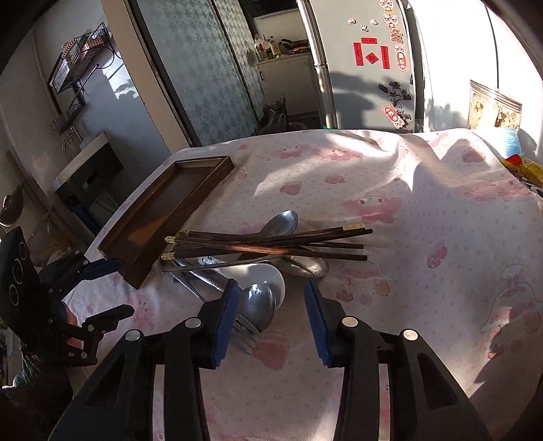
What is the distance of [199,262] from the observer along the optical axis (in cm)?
23.9

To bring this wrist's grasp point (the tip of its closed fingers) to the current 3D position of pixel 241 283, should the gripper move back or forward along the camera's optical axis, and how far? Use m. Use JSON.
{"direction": "forward", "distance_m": 0.065}

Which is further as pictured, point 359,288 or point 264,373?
point 359,288

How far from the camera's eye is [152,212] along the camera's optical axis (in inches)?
13.82

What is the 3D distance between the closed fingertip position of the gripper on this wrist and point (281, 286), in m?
0.040

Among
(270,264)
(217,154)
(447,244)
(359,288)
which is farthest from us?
(217,154)

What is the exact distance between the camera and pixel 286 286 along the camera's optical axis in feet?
0.626

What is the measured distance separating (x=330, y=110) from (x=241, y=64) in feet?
4.147

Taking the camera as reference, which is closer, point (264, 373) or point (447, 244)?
point (447, 244)

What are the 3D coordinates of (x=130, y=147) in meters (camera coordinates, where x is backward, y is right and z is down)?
(-0.785, -0.680, -0.395)

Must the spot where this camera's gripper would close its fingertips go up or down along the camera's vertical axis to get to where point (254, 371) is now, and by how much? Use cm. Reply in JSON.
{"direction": "down", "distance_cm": 8.2}

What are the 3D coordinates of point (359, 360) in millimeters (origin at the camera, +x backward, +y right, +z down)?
(-55, 30, 44)

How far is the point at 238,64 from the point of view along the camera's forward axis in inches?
52.81

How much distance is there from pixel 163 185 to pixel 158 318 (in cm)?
31.2

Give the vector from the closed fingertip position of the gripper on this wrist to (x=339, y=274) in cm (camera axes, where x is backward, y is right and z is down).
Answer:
(-5.4, 6.3, 0.6)

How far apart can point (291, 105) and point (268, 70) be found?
452 millimetres

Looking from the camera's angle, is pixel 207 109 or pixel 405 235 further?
pixel 207 109

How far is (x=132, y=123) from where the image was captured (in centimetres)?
67.8

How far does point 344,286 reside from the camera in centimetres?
17.4

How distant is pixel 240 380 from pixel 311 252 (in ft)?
0.436

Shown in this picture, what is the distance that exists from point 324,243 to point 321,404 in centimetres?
14.6

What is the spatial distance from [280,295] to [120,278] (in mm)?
275

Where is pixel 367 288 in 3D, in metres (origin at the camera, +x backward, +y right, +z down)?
(-0.165, 0.085, 0.053)

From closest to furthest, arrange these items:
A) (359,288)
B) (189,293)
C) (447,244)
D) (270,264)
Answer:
1. (447,244)
2. (359,288)
3. (270,264)
4. (189,293)

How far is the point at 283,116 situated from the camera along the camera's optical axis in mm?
1637

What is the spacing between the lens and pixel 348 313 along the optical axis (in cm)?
15.6

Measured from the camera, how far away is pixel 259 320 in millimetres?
156
